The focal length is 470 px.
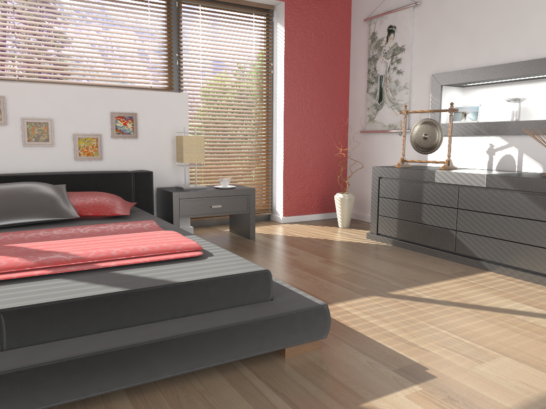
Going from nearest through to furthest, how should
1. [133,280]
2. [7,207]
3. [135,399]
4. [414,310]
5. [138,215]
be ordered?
[135,399] → [133,280] → [414,310] → [7,207] → [138,215]

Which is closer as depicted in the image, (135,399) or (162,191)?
(135,399)

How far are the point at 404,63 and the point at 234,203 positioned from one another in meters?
1.99

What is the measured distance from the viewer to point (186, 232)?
2.58 m

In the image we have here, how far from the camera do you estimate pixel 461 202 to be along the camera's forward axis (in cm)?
315

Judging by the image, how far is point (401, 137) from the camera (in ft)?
14.2

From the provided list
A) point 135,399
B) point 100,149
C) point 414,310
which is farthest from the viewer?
point 100,149

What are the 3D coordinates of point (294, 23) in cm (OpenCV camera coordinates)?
(20, -172, 450)

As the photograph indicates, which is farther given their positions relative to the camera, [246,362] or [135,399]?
[246,362]

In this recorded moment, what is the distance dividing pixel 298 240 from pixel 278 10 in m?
2.26

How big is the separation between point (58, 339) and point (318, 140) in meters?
3.67

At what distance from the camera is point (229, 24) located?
4.42 metres

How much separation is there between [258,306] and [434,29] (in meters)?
3.17

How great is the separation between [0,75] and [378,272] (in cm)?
310

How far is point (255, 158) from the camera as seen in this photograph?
4659 millimetres

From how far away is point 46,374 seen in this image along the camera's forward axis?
4.33 ft

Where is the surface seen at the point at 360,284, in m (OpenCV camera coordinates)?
(0.50, 0.46, 2.69)

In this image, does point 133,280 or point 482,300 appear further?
point 482,300

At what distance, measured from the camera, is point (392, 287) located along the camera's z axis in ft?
8.63

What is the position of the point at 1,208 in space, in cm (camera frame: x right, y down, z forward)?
(-152, 2, 265)

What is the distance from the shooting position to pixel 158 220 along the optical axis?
2.97 metres

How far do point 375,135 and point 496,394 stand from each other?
133 inches

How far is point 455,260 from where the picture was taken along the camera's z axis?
3.20m
